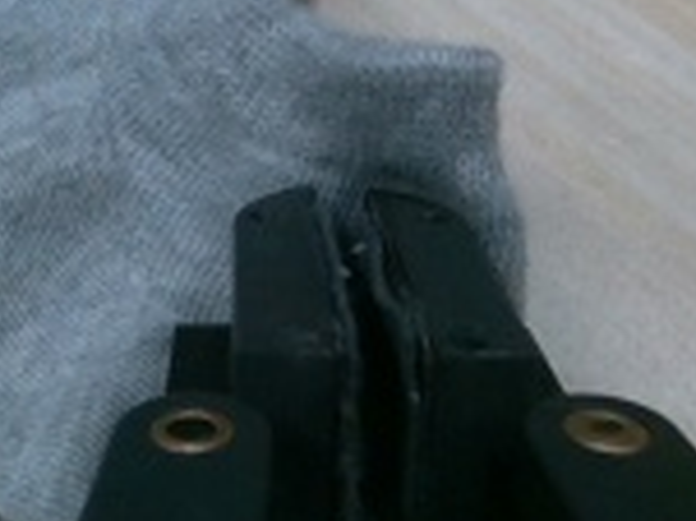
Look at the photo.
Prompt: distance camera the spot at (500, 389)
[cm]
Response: 7.4 cm

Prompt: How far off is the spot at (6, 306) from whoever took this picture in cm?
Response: 9.5 cm

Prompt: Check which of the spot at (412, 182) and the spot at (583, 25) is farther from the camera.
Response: the spot at (583, 25)

